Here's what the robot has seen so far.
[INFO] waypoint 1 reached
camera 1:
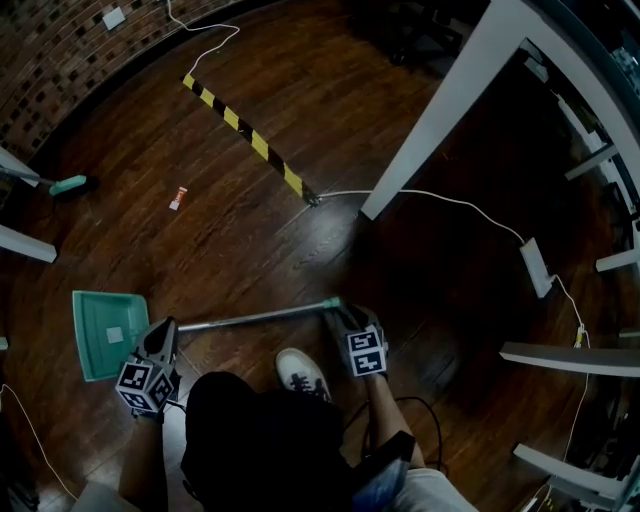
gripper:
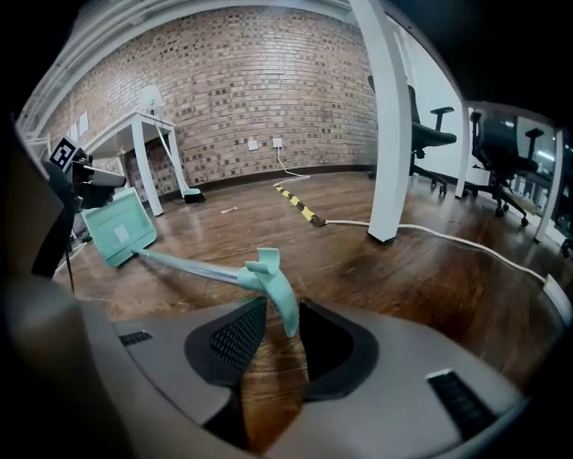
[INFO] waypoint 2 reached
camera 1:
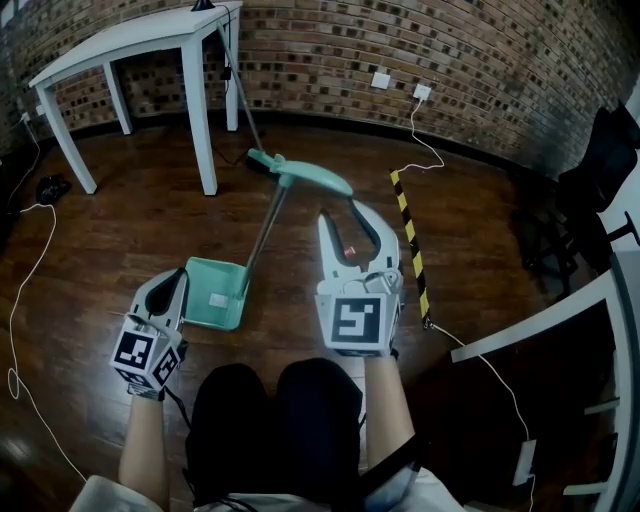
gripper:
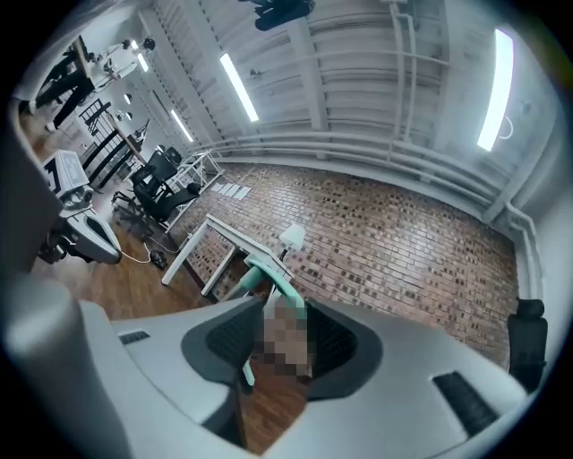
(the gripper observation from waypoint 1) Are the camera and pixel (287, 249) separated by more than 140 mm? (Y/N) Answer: Y
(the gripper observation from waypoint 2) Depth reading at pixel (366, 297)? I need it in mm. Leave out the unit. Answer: 930
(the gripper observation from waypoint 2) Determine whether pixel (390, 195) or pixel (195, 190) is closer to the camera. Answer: pixel (390, 195)
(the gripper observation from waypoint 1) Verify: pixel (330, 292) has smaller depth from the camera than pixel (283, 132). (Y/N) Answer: Y
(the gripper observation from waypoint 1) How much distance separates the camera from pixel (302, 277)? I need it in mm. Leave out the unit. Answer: 230
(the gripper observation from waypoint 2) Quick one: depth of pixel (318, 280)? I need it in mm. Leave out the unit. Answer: 1121
